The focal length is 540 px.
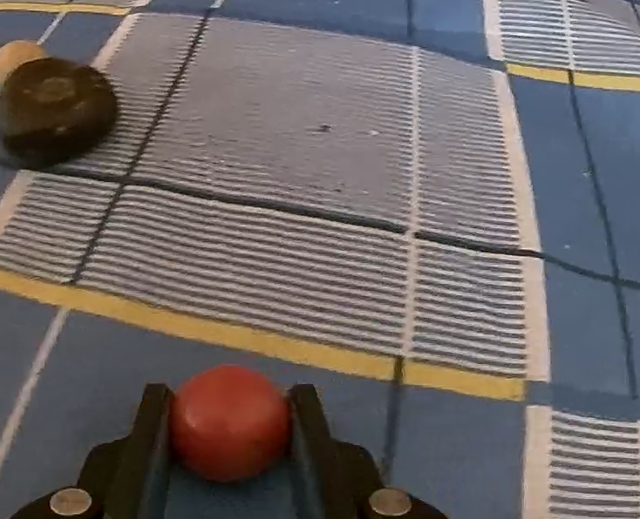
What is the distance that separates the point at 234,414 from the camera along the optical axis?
0.345 ft

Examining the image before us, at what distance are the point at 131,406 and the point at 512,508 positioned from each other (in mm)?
99

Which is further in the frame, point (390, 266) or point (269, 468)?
point (390, 266)

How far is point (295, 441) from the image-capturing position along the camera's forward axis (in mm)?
105

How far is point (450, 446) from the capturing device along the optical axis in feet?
0.41

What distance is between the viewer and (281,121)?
188mm

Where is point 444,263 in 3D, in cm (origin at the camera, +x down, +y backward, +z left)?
(0.1, -15.9, -3.8)

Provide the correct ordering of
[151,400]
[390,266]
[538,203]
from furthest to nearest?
[538,203] > [390,266] > [151,400]

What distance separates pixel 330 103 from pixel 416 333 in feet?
0.32

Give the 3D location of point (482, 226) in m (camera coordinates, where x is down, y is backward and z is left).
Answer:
(-0.010, -0.170, -0.053)

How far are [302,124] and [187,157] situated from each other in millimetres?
43

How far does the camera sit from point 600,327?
15.2 cm

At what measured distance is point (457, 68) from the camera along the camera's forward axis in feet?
0.72

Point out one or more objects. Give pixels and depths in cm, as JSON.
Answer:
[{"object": "tan ball", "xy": [14, 63], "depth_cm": 16.7}]

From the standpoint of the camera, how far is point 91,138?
16.2 cm

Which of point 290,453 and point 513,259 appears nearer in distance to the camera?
point 290,453

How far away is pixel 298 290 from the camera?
0.485ft

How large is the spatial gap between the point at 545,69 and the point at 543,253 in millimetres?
108
